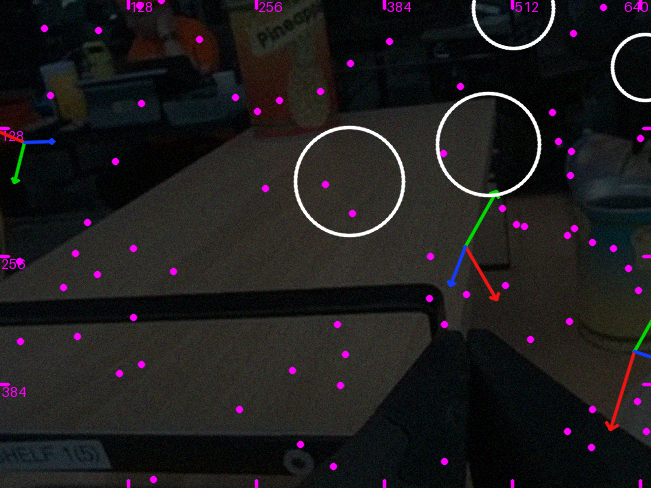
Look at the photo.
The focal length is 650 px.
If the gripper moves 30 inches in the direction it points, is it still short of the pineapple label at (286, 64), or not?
No

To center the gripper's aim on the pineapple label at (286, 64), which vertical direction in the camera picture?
Up

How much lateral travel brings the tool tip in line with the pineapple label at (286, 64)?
Left: 3.5 inches

